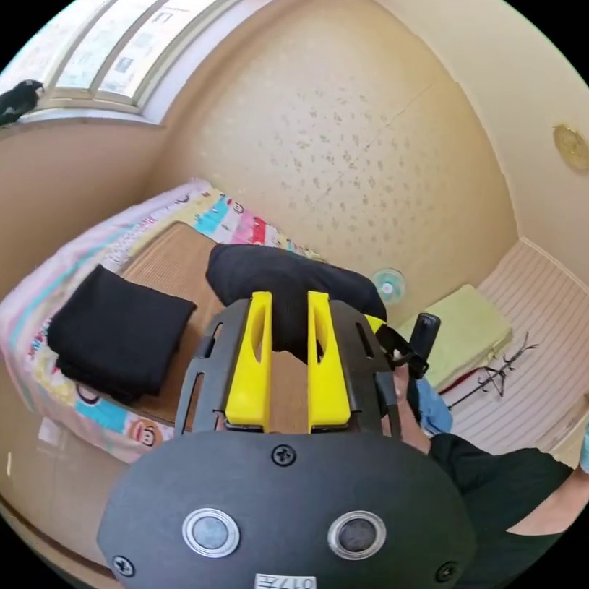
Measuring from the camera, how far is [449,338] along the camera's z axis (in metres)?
2.147

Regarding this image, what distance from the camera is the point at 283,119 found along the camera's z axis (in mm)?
1202

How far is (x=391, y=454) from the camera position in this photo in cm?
4.4

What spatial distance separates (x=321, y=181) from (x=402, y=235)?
0.978 metres

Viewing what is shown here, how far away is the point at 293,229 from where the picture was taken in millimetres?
1752

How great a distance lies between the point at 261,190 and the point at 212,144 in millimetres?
568

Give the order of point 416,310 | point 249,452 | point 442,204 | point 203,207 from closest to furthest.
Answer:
point 249,452 < point 203,207 < point 442,204 < point 416,310

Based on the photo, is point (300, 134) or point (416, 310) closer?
point (300, 134)

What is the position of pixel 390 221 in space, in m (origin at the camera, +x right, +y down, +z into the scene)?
(0.915, -0.693, 1.747)

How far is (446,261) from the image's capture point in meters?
2.051

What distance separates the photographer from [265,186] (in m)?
1.519

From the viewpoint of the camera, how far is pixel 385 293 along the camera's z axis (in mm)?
1876

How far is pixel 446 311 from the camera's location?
2359mm

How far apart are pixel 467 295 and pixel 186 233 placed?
10.610 feet

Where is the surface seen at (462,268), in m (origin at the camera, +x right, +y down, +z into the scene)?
(2.208, -0.344, 2.127)

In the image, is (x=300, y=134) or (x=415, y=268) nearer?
(x=300, y=134)

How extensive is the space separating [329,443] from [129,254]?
788mm
